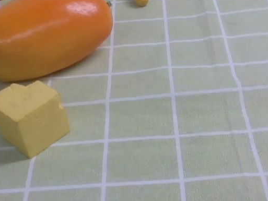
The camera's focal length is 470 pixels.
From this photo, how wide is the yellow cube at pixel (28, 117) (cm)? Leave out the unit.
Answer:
4.9
